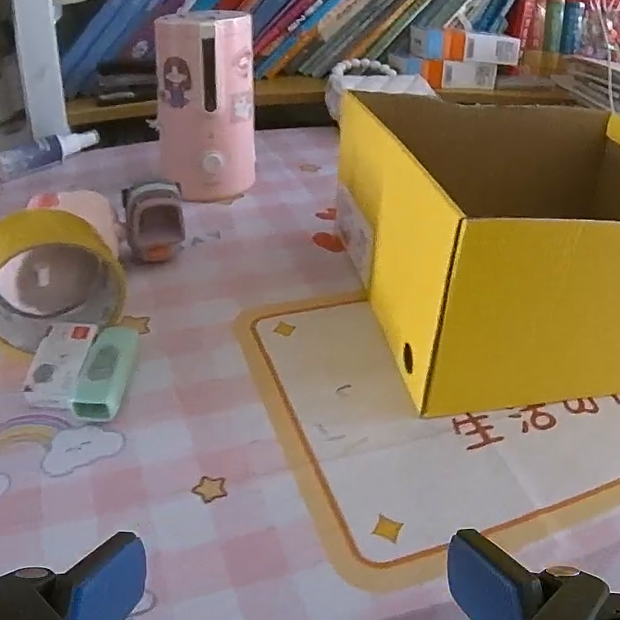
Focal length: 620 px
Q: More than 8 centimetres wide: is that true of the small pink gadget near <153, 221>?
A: No.
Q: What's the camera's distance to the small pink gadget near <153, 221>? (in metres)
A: Roughly 0.409 metres from the viewpoint.
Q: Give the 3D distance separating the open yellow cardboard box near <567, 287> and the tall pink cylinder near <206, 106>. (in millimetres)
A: Roughly 332 millimetres.
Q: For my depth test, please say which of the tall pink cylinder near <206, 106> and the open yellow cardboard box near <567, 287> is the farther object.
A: The tall pink cylinder.
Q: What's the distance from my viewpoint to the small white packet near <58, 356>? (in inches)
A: It's roughly 13.0 inches from the lens.
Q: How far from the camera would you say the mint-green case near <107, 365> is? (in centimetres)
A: Roughly 32.6 centimetres from the viewpoint.
